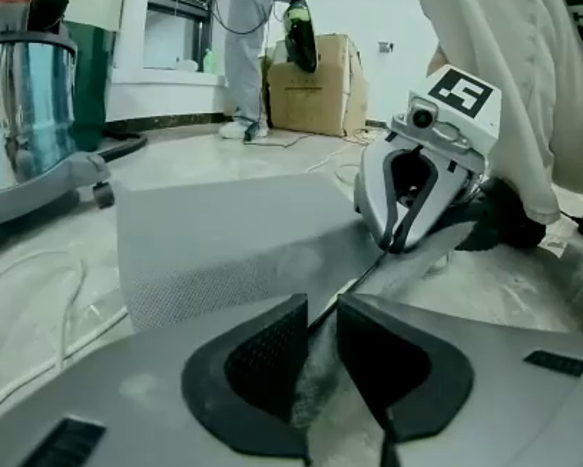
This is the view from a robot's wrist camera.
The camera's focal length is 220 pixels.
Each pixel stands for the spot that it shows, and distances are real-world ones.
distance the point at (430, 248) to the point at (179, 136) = 131.4 centimetres
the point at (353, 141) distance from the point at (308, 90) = 48.7 centimetres
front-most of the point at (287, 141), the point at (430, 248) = the point at (430, 248)
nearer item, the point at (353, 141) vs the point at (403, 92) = the point at (353, 141)
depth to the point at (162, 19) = 119.2 centimetres
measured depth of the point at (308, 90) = 124.2 centimetres
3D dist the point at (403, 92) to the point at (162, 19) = 270.9 centimetres
